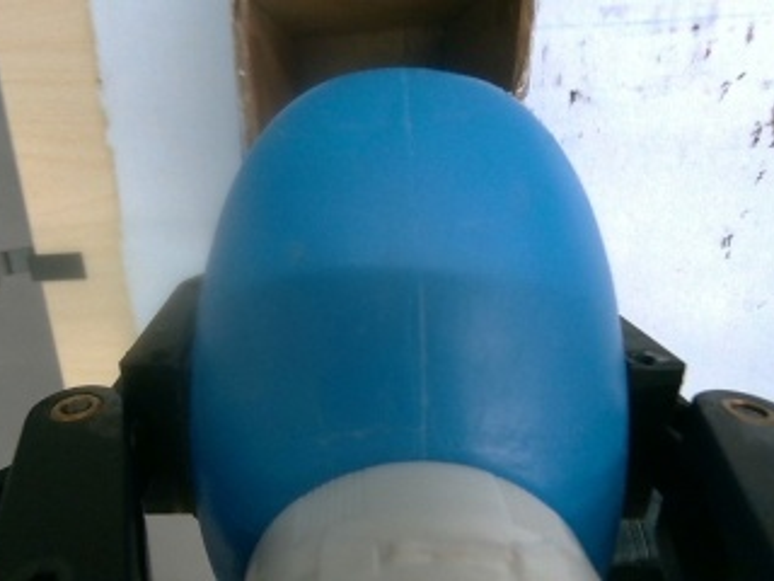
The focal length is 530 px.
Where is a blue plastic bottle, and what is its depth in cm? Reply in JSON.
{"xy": [409, 332], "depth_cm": 6.4}
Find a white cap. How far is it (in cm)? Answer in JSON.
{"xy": [409, 521], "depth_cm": 5.3}
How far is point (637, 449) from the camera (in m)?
0.078
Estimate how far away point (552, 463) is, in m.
0.063
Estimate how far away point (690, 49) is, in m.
0.314
